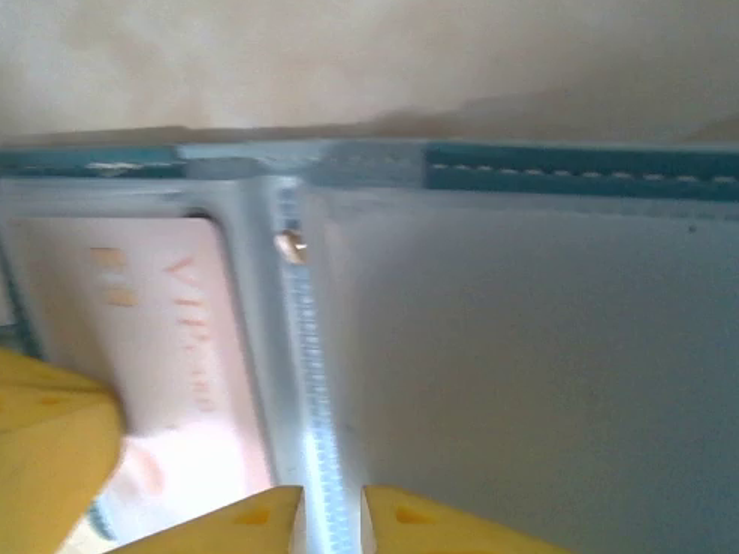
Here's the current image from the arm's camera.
how far away is pixel column 481, row 68 from the camera in this shot
Options: 7.3 centimetres | 15.9 centimetres
7.3 centimetres
Tell me the distance between the camera and pixel column 221, row 301.
Options: 19.9 centimetres | 9.5 centimetres
9.5 centimetres
Answer this for the image: pixel column 78, row 511 closer to the camera than pixel column 409, row 509?
Options: Yes | No
No
From the camera, how far is pixel column 601, row 170?
Options: 3.6 centimetres | 7.0 centimetres | 13.8 centimetres | 1.8 centimetres
7.0 centimetres
How far is pixel column 481, row 68 from pixel column 180, row 182?
Options: 2.8 centimetres | 5.0 centimetres | 1.5 centimetres
5.0 centimetres
Range to pixel column 11, row 243?
Options: 11.3 centimetres | 7.2 centimetres
11.3 centimetres
Can you tell how far pixel column 180, row 182 is from the camera?
Options: 5.5 centimetres | 9.4 centimetres
9.4 centimetres
